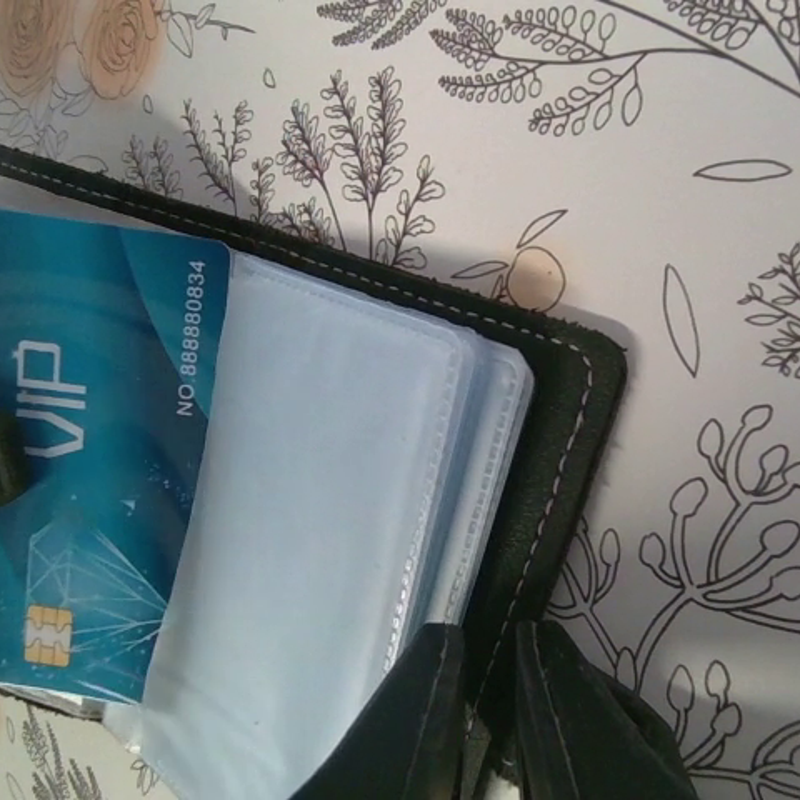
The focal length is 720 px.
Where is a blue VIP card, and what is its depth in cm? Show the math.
Location: (59, 312)
Edges: (2, 683), (66, 220)
Apparent size = sqrt((66 - 2)**2 + (683 - 220)**2) = 467 px
Real size ~ 8.3 cm
Depth = focal length * real size / apparent size = 720 * 8.3 / 467 = 12.8 cm
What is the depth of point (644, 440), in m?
0.091
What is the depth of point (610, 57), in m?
0.093
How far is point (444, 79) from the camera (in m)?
0.108
